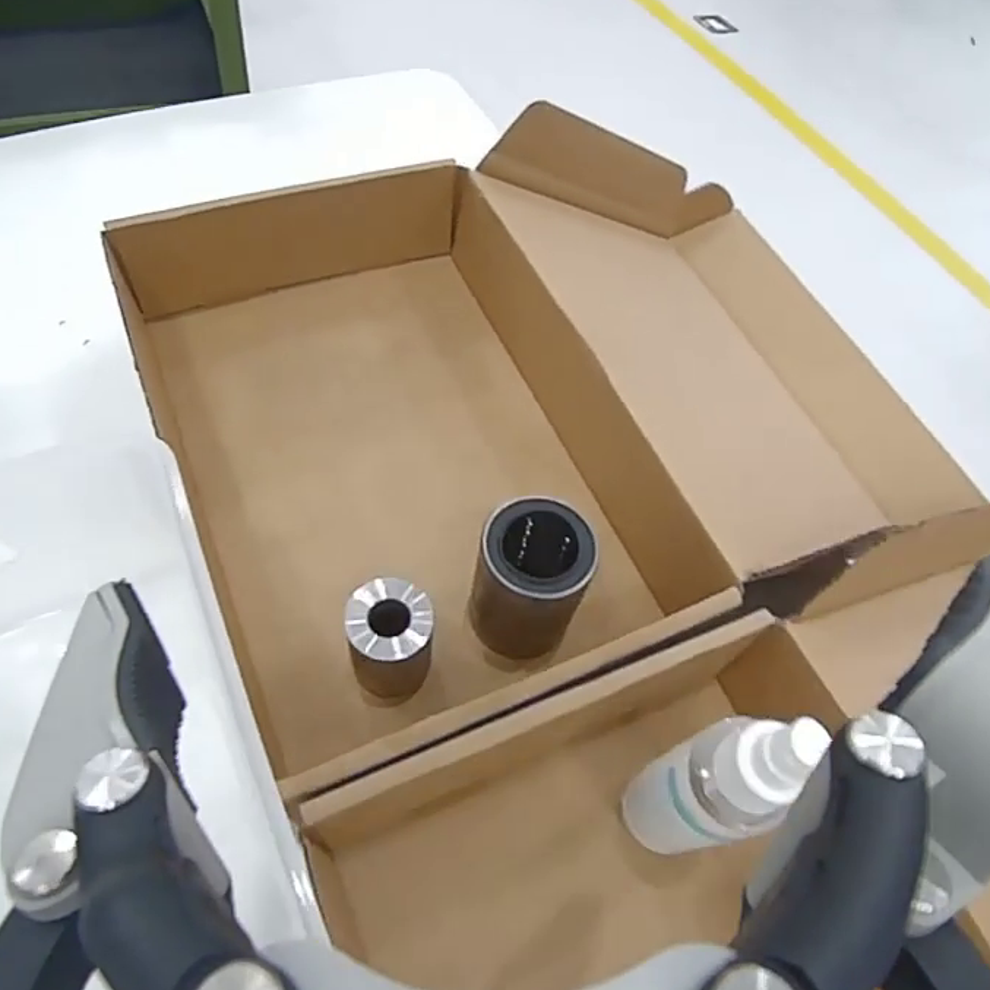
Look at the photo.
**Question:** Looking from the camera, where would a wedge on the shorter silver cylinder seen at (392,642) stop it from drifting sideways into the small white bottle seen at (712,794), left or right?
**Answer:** right

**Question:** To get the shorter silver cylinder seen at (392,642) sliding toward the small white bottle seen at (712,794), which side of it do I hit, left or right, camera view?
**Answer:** left

